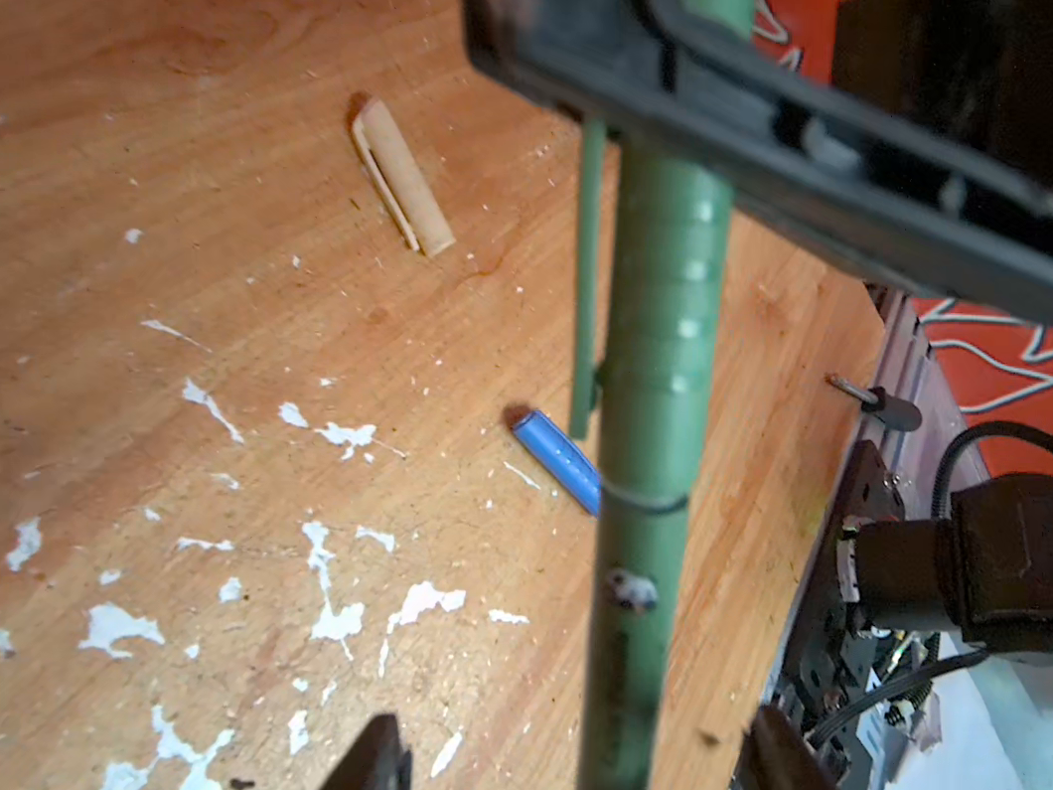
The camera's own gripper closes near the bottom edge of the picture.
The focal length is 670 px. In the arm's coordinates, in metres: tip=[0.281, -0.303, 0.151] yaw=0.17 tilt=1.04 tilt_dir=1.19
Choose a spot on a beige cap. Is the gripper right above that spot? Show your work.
Beige cap: pixel (401, 178)
Where the gripper would land: (559, 749)
Gap right in the image ≈ 0.029 m (measured in the arm's xy plane; from this camera angle, the point appears left of the landing spot)
Gap up in the image ≈ 0.165 m
Image right, in the arm's axes = (cos(yaw), sin(yaw)) = (cos(0.17), sin(0.17)) = (0.986, 0.169)
Image up, in the arm's axes = (-sin(yaw), cos(yaw)) = (-0.169, 0.986)
Move = gap right · image right + gap up · image up = 0.029 · (0.986, 0.169) + 0.165 · (-0.169, 0.986) = (0.001, 0.168) m
Target = tip + move = (0.281, -0.303) + (0.001, 0.168) = (0.282, -0.135) m
Length of the move = √(0.001² + 0.168²) = 0.168 m
Lined up (within 0.02 m)? 0.168 ≥ 0.02, so no
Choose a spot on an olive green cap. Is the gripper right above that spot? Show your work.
Olive green cap: pixel (670, 254)
Where the gripper would land: (559, 749)
Gap right in the image ≈ -0.020 m (measured in the arm's xy plane; from this camera angle, the point appears right of the landing spot)
Gap up in the image ≈ 0.048 m
Image right, in the arm's axes = (cos(yaw), sin(yaw)) = (cos(0.17), sin(0.17)) = (0.986, 0.169)
Image up, in the arm's axes = (-sin(yaw), cos(yaw)) = (-0.169, 0.986)
Move = gap right · image right + gap up · image up = -0.020 · (0.986, 0.169) + 0.048 · (-0.169, 0.986) = (-0.028, 0.044) m
Target = tip + move = (0.281, -0.303) + (-0.028, 0.044) = (0.253, -0.259) m
Length of the move = √((-0.028)² + 0.044²) = 0.052 m
Lined up (within 0.02 m)? 0.052 ≥ 0.02, so no
